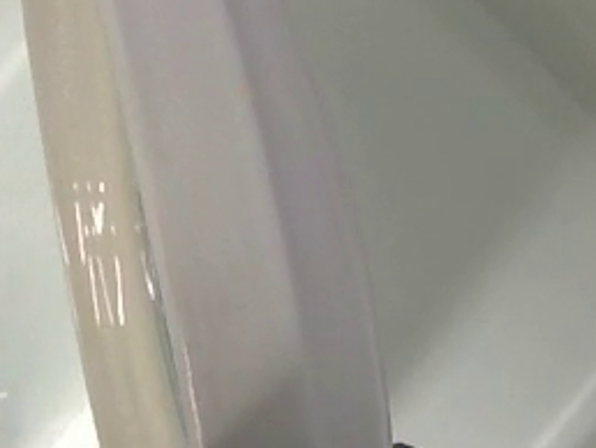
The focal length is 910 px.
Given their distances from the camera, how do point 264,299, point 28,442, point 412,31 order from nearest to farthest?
point 264,299
point 412,31
point 28,442

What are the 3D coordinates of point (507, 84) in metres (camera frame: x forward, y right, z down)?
(0.270, 0.061, -0.040)

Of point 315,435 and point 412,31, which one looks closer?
point 315,435

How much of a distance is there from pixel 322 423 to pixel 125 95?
4.0 cm

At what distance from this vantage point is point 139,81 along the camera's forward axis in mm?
98

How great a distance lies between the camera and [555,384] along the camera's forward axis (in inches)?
10.69

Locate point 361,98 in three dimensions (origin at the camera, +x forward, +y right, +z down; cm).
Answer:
(27.8, 1.9, -3.7)

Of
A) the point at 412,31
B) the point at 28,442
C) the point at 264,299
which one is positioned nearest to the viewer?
the point at 264,299

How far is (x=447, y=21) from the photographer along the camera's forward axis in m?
0.273

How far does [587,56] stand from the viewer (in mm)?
263

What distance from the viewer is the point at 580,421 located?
268 millimetres

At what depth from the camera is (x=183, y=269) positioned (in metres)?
0.093

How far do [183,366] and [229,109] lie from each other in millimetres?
27

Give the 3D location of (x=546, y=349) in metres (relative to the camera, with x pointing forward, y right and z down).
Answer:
(0.273, 0.076, 0.039)

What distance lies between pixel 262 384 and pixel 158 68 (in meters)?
0.035

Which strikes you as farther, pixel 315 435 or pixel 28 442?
pixel 28 442

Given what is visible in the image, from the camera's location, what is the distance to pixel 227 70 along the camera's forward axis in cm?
9.9

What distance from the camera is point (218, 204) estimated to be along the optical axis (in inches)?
3.71

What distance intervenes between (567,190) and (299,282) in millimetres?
194

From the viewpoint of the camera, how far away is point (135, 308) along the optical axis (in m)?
0.211

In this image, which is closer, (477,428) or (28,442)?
(477,428)

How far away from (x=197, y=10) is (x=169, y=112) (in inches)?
0.49

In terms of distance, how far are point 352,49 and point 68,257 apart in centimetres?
10.9
